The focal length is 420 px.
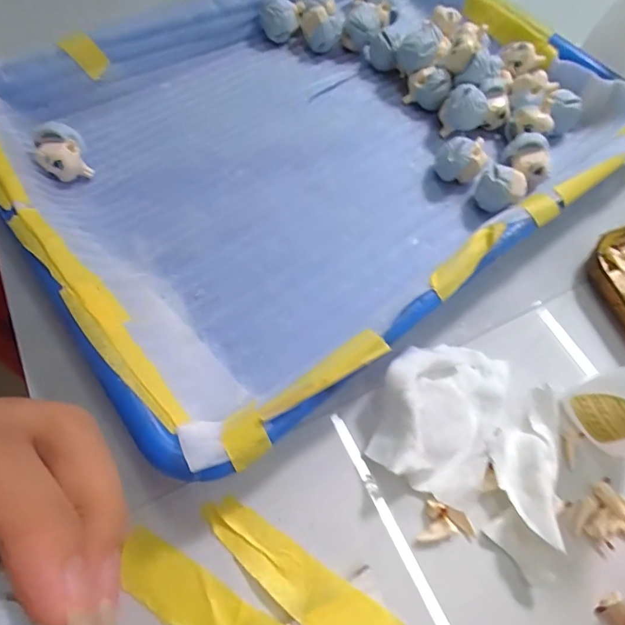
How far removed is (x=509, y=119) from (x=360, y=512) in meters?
0.24

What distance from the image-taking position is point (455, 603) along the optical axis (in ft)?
0.52

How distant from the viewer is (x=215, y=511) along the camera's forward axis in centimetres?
16.7

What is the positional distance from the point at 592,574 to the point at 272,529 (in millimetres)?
128

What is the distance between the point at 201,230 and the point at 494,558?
0.651ft

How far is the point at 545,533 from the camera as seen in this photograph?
15.3 centimetres

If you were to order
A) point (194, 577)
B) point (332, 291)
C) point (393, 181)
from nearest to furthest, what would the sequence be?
point (194, 577)
point (332, 291)
point (393, 181)

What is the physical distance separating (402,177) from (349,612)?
0.693 ft

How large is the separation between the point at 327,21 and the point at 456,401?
248 millimetres

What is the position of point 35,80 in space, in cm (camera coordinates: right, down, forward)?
(-15.8, -13.2, 24.1)

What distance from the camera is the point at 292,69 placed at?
27.7 centimetres

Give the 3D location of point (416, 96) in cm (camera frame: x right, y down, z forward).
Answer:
(6.6, -13.6, 26.2)

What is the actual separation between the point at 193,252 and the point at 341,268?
75 mm

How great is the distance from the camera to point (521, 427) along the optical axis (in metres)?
0.18

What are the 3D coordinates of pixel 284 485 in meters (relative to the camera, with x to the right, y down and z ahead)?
(-0.012, 0.072, 0.173)

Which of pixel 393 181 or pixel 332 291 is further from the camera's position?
pixel 393 181

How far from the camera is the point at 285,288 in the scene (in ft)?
0.69

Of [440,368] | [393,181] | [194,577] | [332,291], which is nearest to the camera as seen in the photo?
[194,577]

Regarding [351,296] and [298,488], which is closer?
[298,488]

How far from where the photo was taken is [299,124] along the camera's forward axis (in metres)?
0.24

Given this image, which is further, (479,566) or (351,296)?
(351,296)

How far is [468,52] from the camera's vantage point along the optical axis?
0.24m

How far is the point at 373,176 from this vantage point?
241mm
